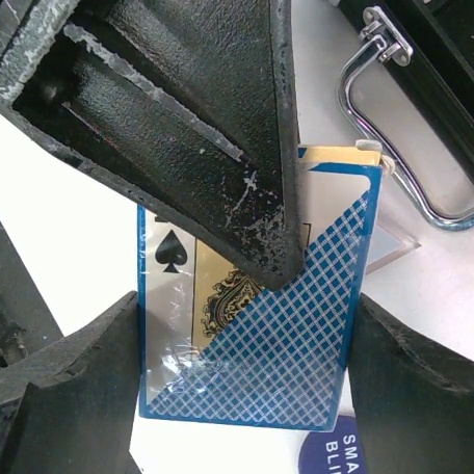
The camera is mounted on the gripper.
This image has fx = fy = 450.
Measured along the approach axis, the fingertips are short of the case handle at 400,156 by 4.6 inches.
Relative to the end effector, the case handle at 400,156 falls on the right.
